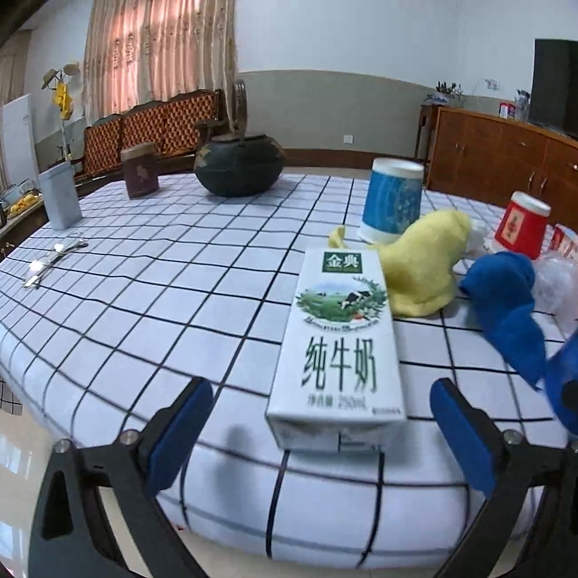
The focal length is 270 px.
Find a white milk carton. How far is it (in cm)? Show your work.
Pixel: (338, 351)
Opposite edges: (283, 338), (396, 344)
Span in the image = sqrt((396 - 283)**2 + (344 - 338)**2) = 113 px
Actual span ~ 5.1 cm
Distance from the camera = focal length * actual span / span in the image = 270 * 5.1 / 113 = 12.2 cm
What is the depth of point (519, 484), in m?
0.043
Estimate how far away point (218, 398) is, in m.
0.135
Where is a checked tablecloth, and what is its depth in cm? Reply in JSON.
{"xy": [149, 285], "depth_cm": 21.0}
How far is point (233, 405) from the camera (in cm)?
13.2
